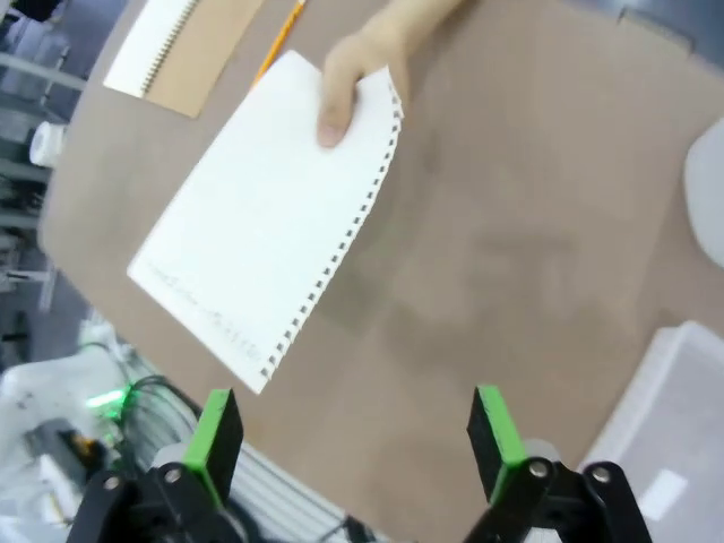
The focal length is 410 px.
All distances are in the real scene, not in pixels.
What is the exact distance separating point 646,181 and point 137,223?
0.59 metres

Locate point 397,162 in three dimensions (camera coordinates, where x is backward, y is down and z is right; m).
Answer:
(-0.375, -0.112, 0.033)

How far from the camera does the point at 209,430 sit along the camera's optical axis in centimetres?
11.0

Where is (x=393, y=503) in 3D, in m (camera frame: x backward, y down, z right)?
(-0.375, 0.225, 0.031)

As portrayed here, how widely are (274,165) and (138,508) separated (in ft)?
0.73

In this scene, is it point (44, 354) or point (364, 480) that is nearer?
point (364, 480)

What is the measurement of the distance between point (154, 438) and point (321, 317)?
1.744 ft

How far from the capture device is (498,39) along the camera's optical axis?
34.0 cm

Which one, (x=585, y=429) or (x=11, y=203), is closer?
(x=585, y=429)

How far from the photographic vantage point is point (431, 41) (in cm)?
36.3

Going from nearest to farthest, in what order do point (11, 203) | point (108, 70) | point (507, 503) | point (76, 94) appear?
point (507, 503)
point (108, 70)
point (11, 203)
point (76, 94)

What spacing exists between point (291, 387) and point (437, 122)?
30.0 centimetres

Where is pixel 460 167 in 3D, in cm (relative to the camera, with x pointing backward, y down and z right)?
(-35.4, -10.2, 8.8)

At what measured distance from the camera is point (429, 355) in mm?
364

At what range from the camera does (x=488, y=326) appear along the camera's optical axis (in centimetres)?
34.6

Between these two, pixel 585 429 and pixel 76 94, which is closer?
pixel 585 429

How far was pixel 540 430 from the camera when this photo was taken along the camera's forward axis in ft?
1.07

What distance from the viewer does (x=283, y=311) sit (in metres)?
0.23

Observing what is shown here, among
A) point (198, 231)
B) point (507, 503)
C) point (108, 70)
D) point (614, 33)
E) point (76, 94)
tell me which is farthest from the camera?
point (76, 94)

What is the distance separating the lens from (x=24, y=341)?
2.21m

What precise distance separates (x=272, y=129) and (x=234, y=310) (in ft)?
0.41

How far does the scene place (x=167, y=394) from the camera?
0.66 m

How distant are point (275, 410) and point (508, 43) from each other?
0.45 meters
